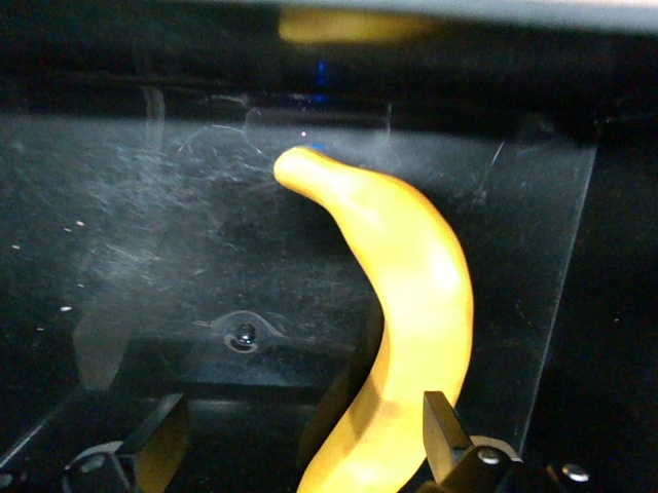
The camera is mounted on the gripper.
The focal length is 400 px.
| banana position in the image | (411, 258) |
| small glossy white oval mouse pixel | not in frame |
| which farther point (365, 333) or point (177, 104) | point (365, 333) |
